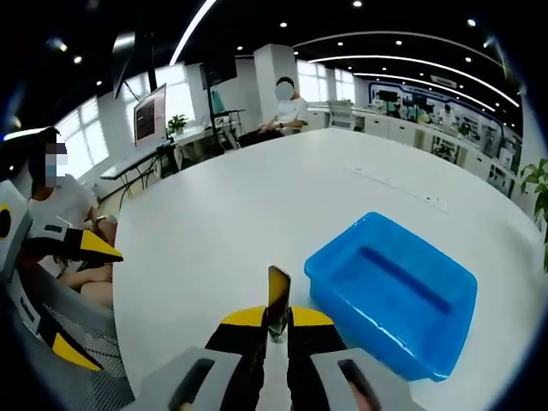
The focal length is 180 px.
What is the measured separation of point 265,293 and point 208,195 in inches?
11.05

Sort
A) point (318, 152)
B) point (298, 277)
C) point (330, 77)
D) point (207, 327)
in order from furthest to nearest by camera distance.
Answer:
point (330, 77), point (318, 152), point (298, 277), point (207, 327)

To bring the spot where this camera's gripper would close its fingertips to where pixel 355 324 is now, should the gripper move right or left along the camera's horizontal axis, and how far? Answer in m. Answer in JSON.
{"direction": "right", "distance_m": 0.063}

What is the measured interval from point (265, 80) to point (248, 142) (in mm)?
2239

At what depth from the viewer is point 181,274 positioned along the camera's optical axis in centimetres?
21.4

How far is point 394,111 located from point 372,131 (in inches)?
110.31

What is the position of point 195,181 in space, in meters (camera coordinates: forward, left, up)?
(0.472, 0.230, 0.103)

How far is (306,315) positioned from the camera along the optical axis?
0.086 meters

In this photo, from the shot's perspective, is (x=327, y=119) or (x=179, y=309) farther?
(x=327, y=119)

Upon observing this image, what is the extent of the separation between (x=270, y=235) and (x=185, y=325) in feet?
0.559

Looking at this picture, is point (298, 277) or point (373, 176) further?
point (373, 176)

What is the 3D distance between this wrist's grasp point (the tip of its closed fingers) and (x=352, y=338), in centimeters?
8.5

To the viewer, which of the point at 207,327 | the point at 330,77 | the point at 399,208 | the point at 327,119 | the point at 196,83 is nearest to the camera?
the point at 207,327

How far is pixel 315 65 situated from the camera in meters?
3.850

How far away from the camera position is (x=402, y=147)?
0.627 m

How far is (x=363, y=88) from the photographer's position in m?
4.761

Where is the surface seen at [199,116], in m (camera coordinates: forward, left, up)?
(3.442, 1.773, 2.349)

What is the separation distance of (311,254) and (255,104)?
4.702m

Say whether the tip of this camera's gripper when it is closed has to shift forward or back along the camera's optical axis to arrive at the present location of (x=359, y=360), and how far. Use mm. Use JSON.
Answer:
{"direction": "back", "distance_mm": 82}

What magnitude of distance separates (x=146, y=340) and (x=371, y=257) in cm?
29.2

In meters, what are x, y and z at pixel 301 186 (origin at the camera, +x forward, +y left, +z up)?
(0.378, -0.054, 0.068)

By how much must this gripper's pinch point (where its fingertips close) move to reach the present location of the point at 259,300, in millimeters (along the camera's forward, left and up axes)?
(54, 23, -27)

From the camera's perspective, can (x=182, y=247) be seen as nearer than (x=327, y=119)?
Yes

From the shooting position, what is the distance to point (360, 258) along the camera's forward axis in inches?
8.04

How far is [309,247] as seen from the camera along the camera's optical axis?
0.236 m

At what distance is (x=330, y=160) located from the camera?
19.55 inches

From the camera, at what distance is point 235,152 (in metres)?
0.664
